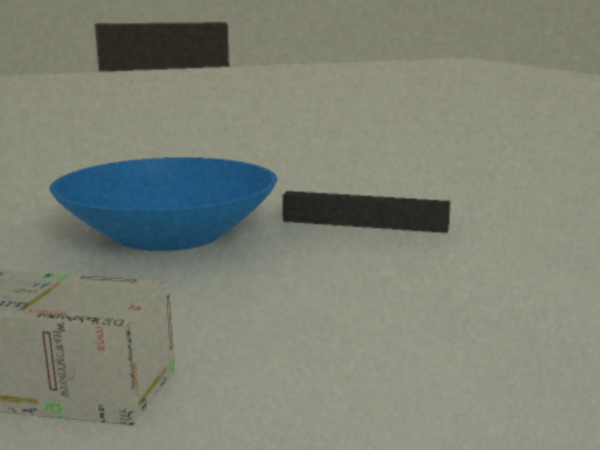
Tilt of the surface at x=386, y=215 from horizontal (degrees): 90 deg
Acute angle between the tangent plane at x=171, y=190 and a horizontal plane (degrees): 42 deg
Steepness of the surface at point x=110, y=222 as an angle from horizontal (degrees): 48 deg
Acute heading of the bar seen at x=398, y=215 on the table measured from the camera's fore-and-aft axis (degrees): 75 deg
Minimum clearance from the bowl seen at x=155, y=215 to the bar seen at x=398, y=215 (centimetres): 1.2 centimeters
